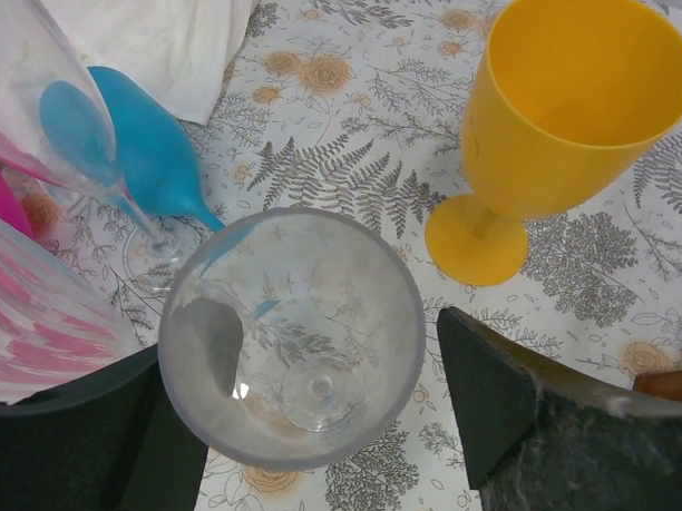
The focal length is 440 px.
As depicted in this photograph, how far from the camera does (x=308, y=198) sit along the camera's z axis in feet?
1.110

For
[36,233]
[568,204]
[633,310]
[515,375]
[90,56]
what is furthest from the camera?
[90,56]

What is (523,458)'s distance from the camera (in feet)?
0.278

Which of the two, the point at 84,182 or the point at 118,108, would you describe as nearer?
the point at 84,182

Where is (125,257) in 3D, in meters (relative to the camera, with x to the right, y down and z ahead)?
(-0.160, 0.002, 0.320)

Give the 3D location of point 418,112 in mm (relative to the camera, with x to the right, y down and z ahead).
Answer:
(65, -120, 369)

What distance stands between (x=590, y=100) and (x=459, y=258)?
13.2 centimetres

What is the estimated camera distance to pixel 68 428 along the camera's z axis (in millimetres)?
61

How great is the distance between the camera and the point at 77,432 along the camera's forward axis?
6.3cm

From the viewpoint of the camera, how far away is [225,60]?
14.37 inches

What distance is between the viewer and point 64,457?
60 mm

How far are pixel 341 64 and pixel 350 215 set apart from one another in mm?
154

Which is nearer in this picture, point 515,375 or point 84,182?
point 515,375

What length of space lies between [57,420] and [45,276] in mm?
81

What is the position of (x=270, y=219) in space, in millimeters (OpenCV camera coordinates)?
(-16, -8, 96)

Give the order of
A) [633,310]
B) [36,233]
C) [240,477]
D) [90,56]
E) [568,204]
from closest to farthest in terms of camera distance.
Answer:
[568,204] < [240,477] < [633,310] < [36,233] < [90,56]

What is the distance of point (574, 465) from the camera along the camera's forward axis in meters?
0.066

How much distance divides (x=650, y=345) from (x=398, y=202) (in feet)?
0.649

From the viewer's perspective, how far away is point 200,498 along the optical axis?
257 millimetres

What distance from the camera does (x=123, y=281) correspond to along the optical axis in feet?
1.027

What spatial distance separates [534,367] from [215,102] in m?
0.356

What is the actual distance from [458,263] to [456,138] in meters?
0.112

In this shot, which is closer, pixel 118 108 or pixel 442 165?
pixel 118 108
